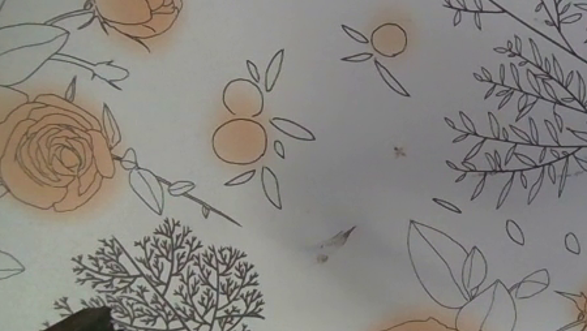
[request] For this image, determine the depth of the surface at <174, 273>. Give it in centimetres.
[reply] 14 cm
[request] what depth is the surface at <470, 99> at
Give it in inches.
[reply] 5 in
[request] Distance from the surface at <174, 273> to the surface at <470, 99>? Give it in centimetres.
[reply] 8 cm
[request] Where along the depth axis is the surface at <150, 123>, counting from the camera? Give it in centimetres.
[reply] 14 cm
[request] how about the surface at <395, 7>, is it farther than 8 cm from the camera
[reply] yes
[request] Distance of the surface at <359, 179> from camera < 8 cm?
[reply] no
